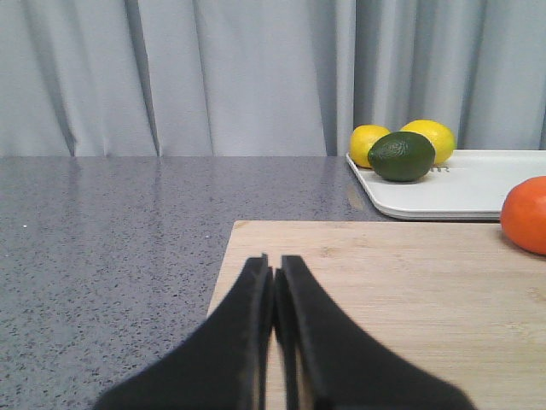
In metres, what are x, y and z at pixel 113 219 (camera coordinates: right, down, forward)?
(-0.167, 0.035, 0.440)

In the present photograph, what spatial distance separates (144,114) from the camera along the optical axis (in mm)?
672

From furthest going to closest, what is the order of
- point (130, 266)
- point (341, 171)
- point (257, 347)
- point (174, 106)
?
point (174, 106)
point (341, 171)
point (130, 266)
point (257, 347)

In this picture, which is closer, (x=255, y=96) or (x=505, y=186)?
(x=505, y=186)

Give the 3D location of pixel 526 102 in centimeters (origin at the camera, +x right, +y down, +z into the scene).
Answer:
(40.8, -13.4, 68.0)

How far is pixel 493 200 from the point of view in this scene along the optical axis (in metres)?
0.482

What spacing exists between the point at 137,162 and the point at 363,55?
1.308 ft

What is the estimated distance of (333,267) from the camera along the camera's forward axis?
1.014ft

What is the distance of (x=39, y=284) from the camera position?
0.317m

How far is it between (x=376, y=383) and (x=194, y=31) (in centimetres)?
64.5

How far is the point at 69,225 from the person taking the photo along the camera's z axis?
42.6cm

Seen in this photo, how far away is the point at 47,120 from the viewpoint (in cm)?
67.4

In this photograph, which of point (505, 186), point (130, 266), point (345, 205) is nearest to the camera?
point (130, 266)

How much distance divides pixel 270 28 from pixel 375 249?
1.398 feet

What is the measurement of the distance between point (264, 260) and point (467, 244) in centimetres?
28.1

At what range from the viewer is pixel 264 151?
702mm

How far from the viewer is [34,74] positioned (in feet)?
2.130

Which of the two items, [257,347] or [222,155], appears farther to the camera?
[222,155]

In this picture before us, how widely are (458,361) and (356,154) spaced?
0.410m

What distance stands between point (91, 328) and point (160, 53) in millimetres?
470

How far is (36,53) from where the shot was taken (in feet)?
2.101

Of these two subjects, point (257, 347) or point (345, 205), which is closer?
point (257, 347)

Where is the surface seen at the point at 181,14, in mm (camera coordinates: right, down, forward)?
(-136, -252, 618)
